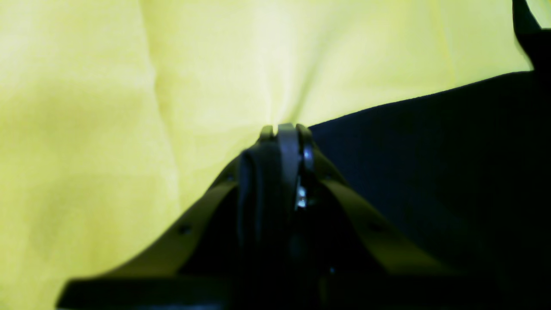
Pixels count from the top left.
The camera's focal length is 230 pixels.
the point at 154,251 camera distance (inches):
2.3
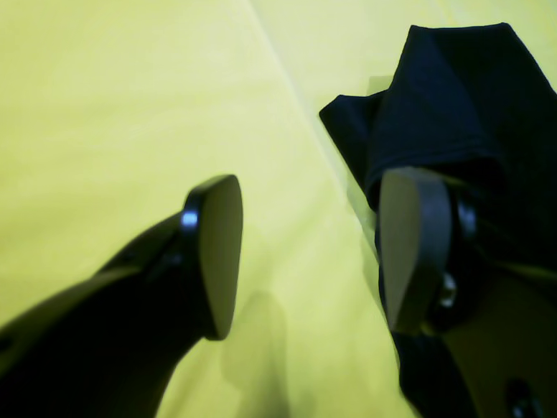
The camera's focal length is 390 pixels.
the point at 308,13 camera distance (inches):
11.5
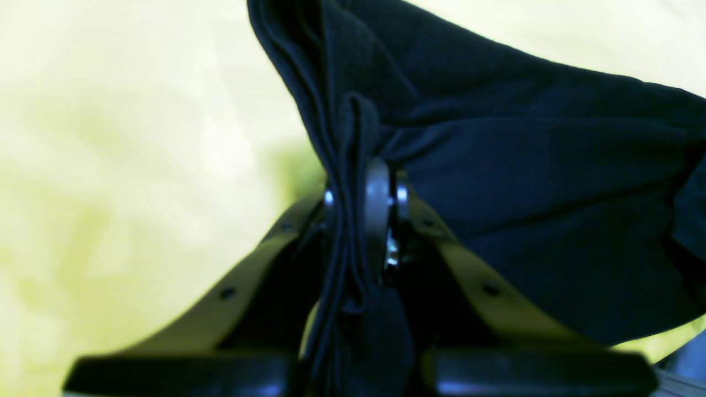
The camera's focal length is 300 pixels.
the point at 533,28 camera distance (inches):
9.1
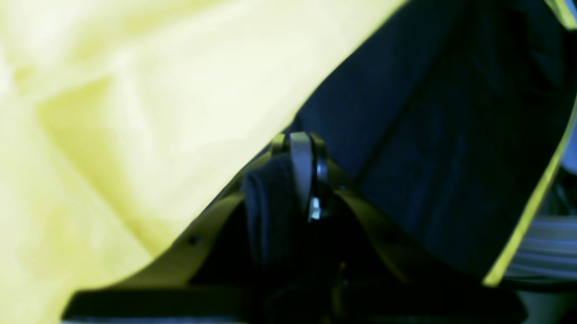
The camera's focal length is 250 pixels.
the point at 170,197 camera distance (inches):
6.7
